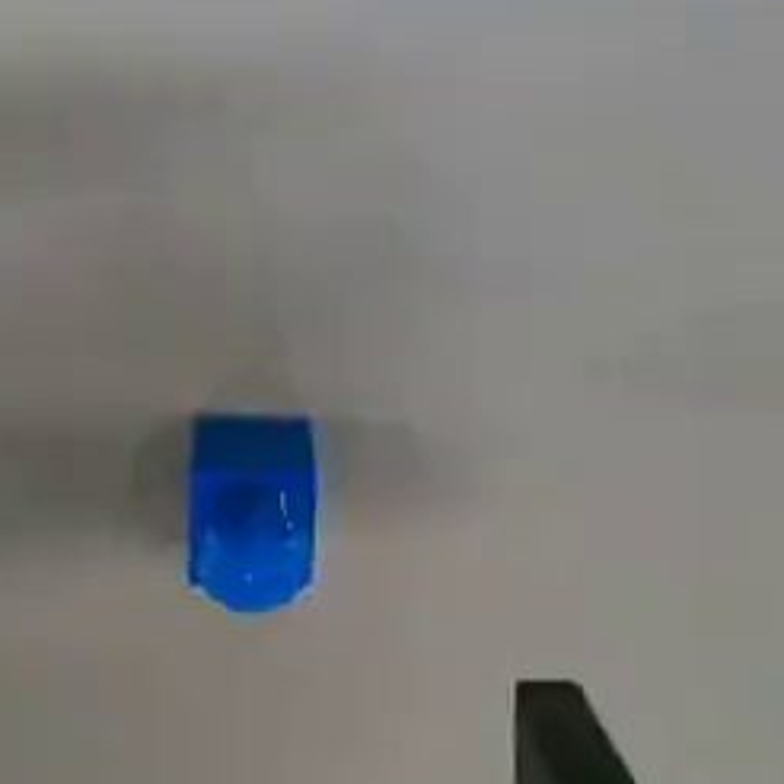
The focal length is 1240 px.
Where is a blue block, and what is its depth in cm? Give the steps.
Position in the image: (250, 460)
Edges: (189, 514), (317, 514)
Size in pixels = 317 − 189 = 128 px
Actual size ≈ 3.0 cm
Distance = focal length × actual size / size in pixels = 1240 × 3.0 / 128 = 29.1 cm
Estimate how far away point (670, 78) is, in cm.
30.2
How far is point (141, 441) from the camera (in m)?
0.326
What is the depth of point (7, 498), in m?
0.331
